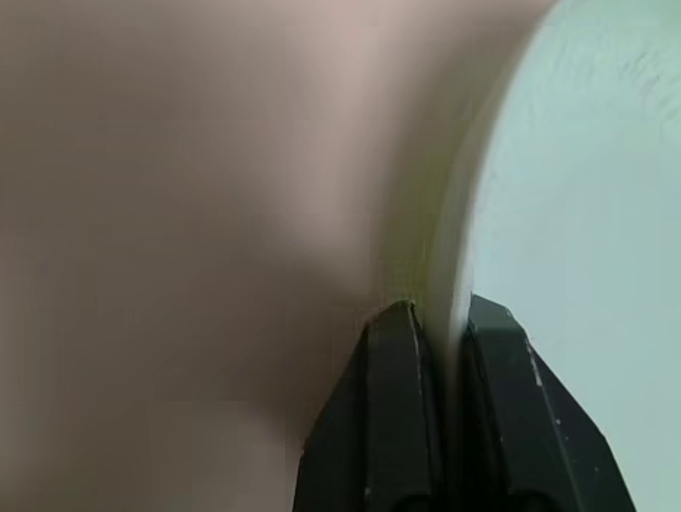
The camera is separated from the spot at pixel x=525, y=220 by 4.8 in.
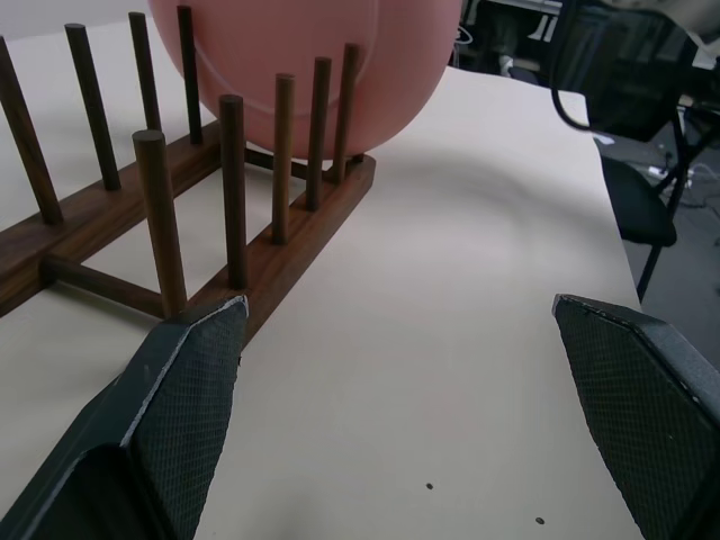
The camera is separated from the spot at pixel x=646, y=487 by 2.8 in.
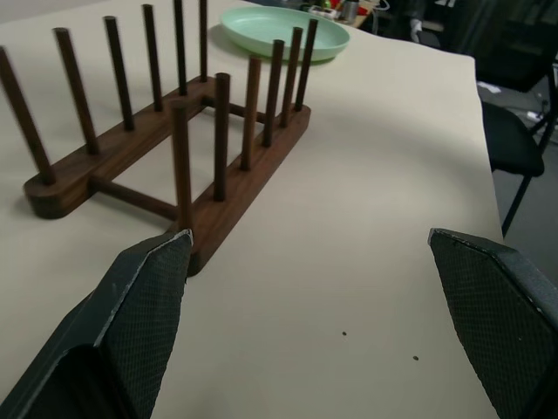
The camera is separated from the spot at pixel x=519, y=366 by 2.6 in.
